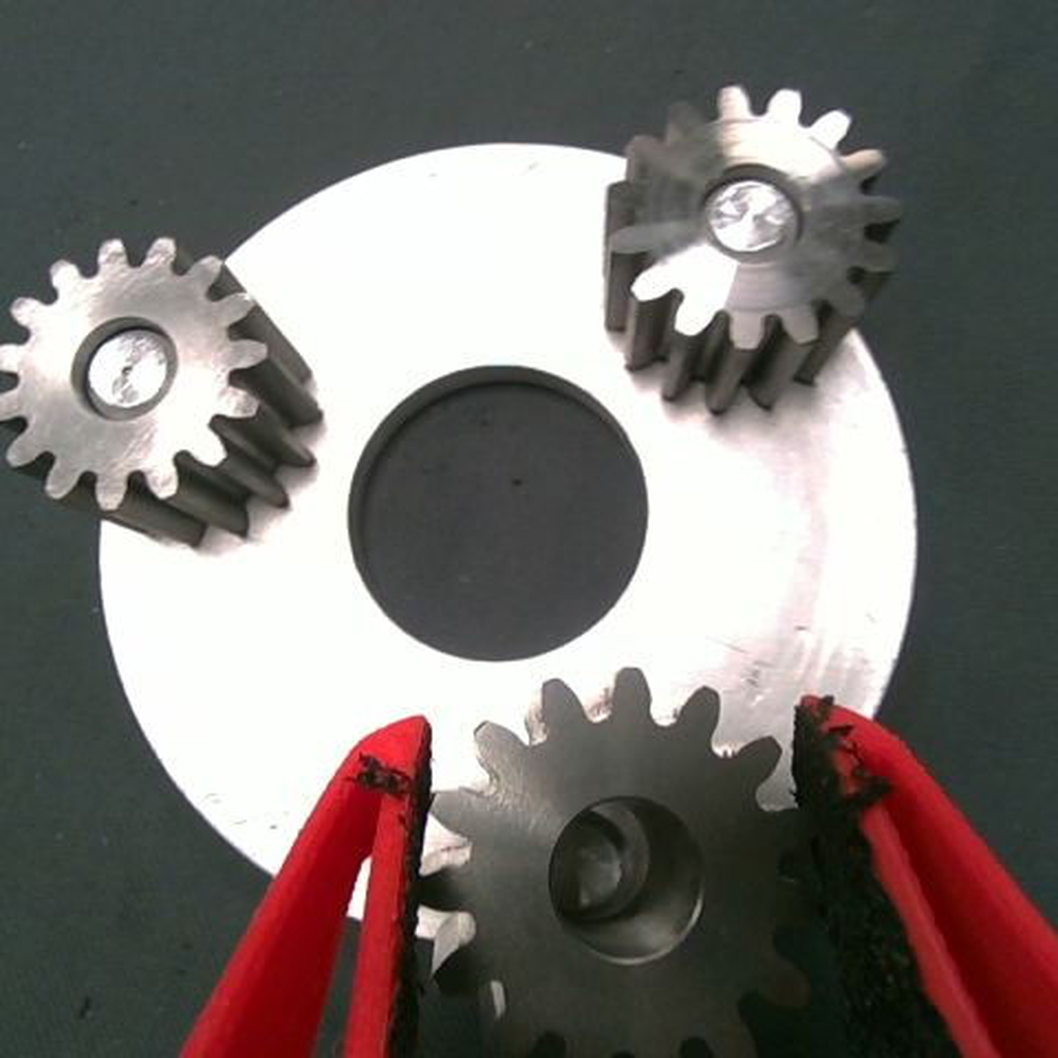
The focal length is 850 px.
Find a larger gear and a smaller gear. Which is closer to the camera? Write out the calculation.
Larger gear: at (624, 893), depth ≈ 10.0 cm
Smaller gear: at (155, 406), depth ≈ 12.1 cm
Comparison: 10.0 < 12.1
Answer: larger gear
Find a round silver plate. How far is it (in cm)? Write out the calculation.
Position in the image: (444, 263)
Endpoints: (103, 571), (883, 383)
Size in the image = √((883 − 103)² + (571 − 383)²) = 802 px
True size ≈ 13.6 cm
Distance = focal length × true size / size in the image = 850 × 13.6 / 802 = 14.4 cm
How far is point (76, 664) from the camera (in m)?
0.144
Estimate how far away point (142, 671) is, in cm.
13.7
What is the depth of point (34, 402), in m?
0.120
